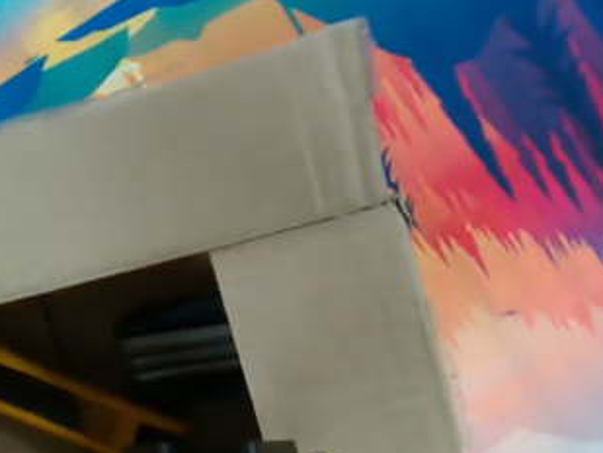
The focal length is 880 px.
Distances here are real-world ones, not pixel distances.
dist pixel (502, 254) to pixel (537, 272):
1.7 cm.
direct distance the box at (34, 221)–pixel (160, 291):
15.9 cm.
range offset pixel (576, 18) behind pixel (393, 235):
14.1 cm.
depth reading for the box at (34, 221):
23.7 cm.
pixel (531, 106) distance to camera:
39.2 cm.
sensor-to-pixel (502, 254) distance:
40.0 cm.
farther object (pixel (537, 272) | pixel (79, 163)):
Pixel (537, 272).
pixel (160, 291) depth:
39.2 cm.
